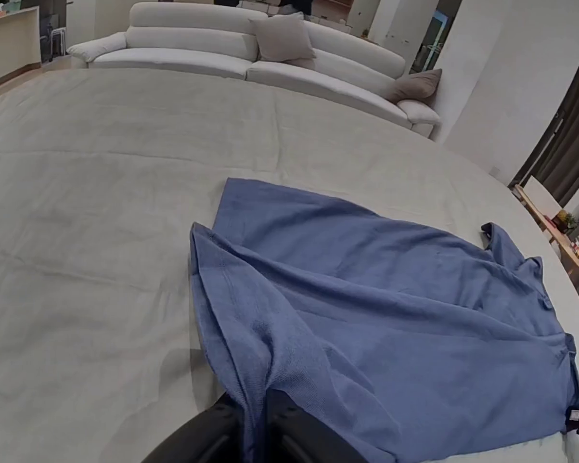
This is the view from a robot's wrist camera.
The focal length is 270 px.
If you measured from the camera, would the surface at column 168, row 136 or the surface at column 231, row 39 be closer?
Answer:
the surface at column 168, row 136
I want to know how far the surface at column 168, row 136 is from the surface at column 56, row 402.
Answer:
401 mm
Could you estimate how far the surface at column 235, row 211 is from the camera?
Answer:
303 mm
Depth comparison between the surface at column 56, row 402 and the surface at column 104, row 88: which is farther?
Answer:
the surface at column 104, row 88
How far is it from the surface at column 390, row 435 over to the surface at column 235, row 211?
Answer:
262 mm
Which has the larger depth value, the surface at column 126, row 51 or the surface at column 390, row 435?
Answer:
the surface at column 126, row 51
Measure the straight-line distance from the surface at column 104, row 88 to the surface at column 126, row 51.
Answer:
1671 mm
